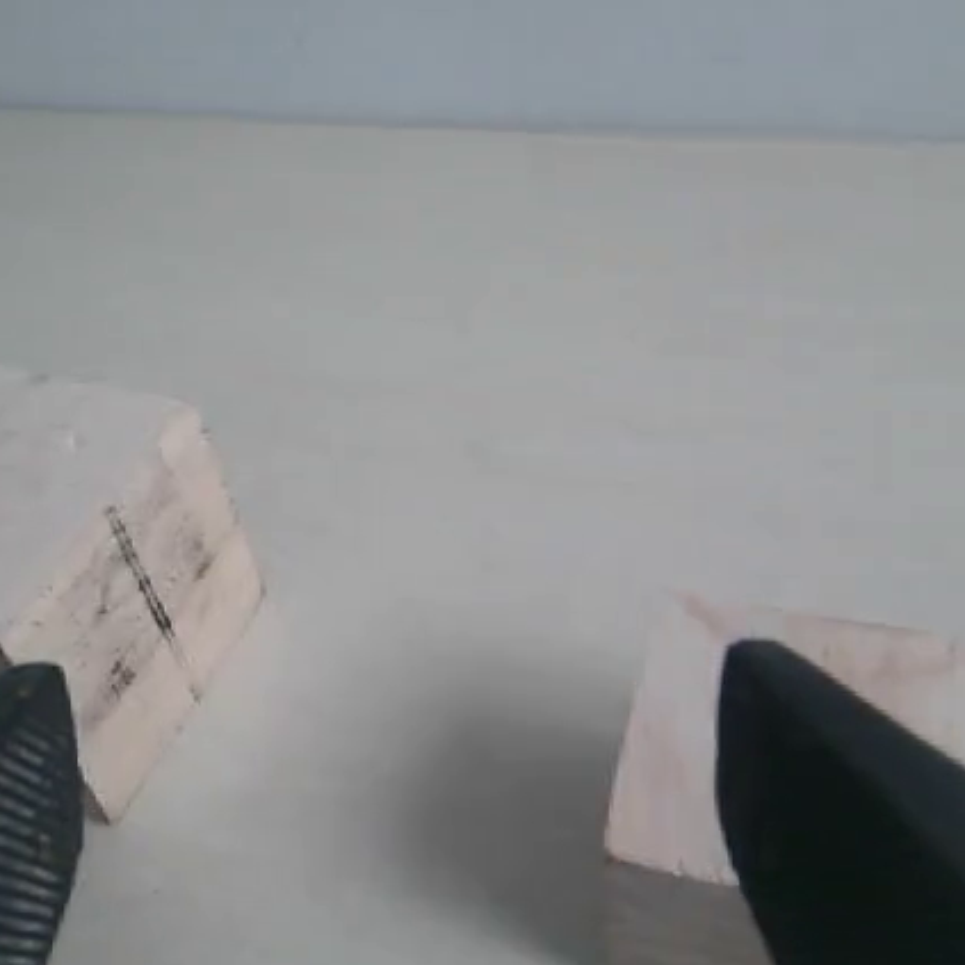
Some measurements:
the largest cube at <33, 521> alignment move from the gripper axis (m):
0.08 left; 0.04 down
